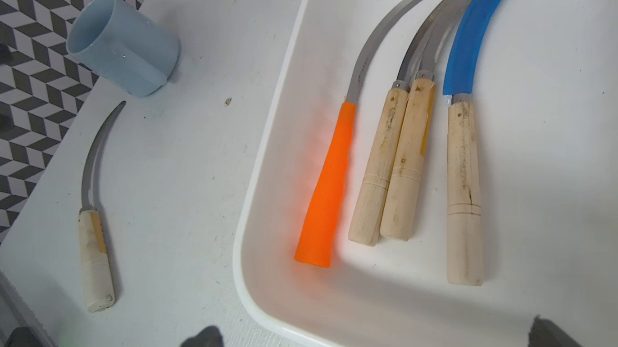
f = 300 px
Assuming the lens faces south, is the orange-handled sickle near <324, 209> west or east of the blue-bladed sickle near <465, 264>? east
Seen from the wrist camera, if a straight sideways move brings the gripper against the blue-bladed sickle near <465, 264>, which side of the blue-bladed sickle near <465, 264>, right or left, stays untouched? right
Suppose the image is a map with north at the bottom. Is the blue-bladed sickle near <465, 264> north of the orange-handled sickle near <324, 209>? yes
